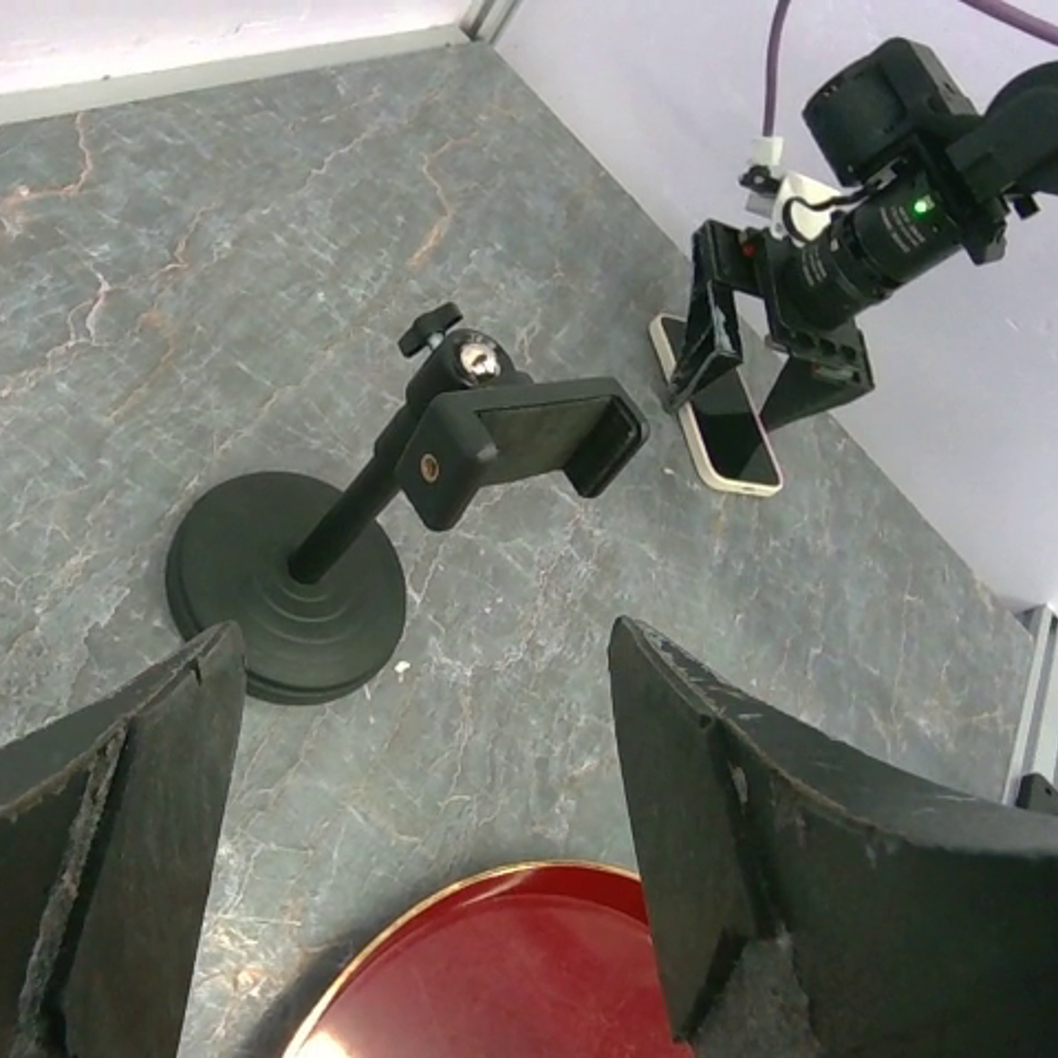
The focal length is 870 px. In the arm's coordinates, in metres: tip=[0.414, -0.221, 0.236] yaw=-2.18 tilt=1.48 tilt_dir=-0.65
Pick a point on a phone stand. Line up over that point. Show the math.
Phone stand: pixel (278, 552)
Where the gripper would land: (169, 887)
Error right in the picture ~ 0.021 m
Error up in the picture ~ 0.140 m
Picture right, in the arm's axes = (cos(yaw), sin(yaw)) = (cos(-2.18), sin(-2.18)) = (-0.572, -0.820)
Picture up, in the arm's axes = (-sin(yaw), cos(yaw)) = (0.820, -0.572)
Move = error right * picture right + error up * picture up = 0.021 * (-0.572, -0.820) + 0.140 * (0.820, -0.572) = (0.103, -0.097) m
Goal = tip + move = (0.414, -0.221) + (0.103, -0.097) = (0.517, -0.318) m
Length of the move = sqrt(0.103**2 + (-0.097)**2) = 0.141 m
Lined up before moving (within 0.02 m)? 0.141 >= 0.02, so no
